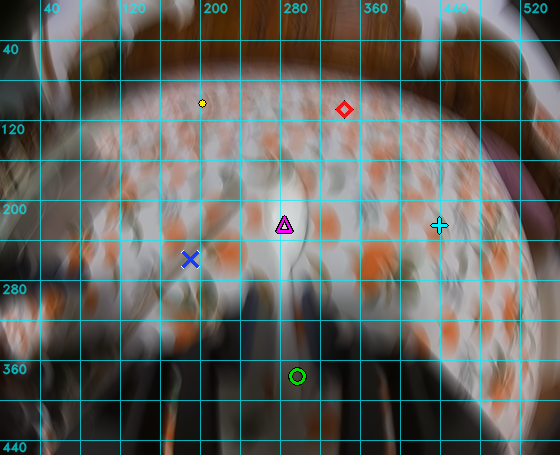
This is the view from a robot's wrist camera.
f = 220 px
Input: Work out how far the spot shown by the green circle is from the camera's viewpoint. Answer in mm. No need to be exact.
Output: 100
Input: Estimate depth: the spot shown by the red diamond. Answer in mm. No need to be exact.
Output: 294
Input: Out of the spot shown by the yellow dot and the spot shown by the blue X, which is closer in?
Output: spot shown by the blue X
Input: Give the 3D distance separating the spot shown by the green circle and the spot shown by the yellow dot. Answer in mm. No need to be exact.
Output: 417
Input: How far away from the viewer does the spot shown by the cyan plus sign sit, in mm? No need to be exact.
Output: 159
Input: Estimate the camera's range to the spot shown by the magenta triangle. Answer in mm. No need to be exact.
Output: 158
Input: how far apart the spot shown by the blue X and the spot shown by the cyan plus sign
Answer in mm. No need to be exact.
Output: 214
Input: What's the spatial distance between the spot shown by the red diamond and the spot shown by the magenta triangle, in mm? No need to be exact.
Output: 260
